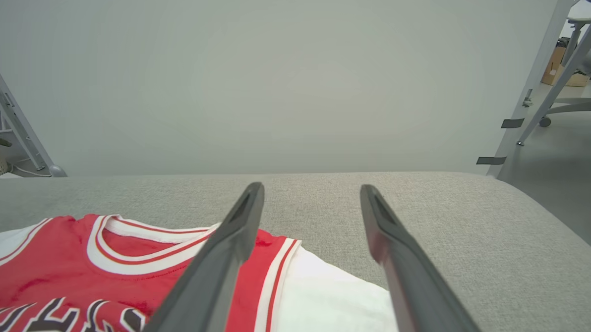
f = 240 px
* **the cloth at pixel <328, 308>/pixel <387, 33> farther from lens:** Pixel <387, 33>
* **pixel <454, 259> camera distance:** 23 centimeters
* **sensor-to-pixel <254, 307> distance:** 19 centimeters
